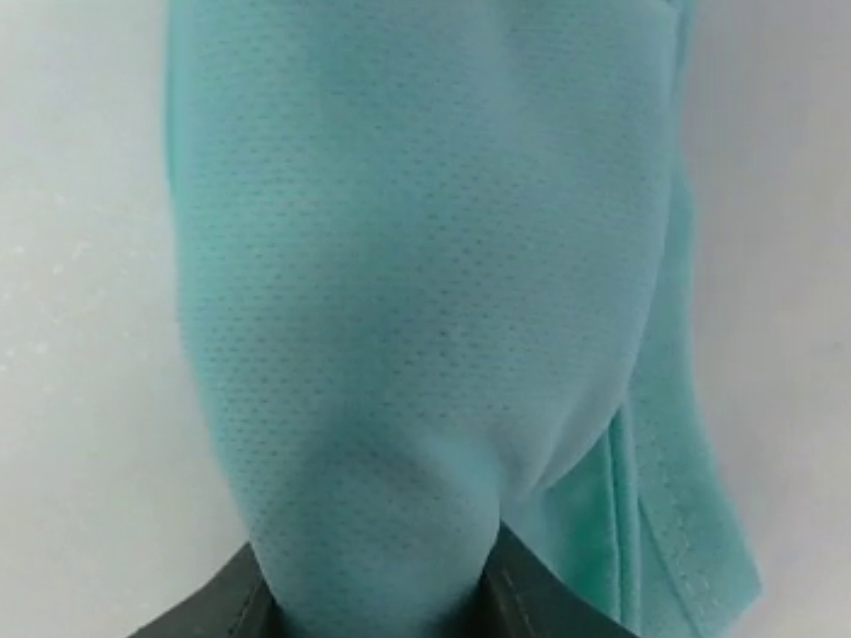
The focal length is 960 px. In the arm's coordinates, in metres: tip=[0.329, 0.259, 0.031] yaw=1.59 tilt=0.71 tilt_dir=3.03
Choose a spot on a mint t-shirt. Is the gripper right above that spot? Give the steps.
Mint t-shirt: at (408, 251)
Where the gripper would land: (385, 525)
Error right in the image ≈ 0.001 m
Error up in the image ≈ 0.043 m
Image right, in the arm's axes = (cos(yaw), sin(yaw)) = (cos(1.59), sin(1.59)) = (-0.019, 1.000)
Image up, in the arm's axes = (-sin(yaw), cos(yaw)) = (-1.000, -0.019)
Move = error right * image right + error up * image up = 0.001 * (-0.019, 1.000) + 0.043 * (-1.000, -0.019) = (-0.043, 0.000) m
Goal = tip + move = (0.329, 0.259) + (-0.043, 0.000) = (0.286, 0.259) m
Length of the move = sqrt((-0.043)^2 + 0.000^2) = 0.043 m
Lined up (within 0.02 m)? 0.043 >= 0.02, so no
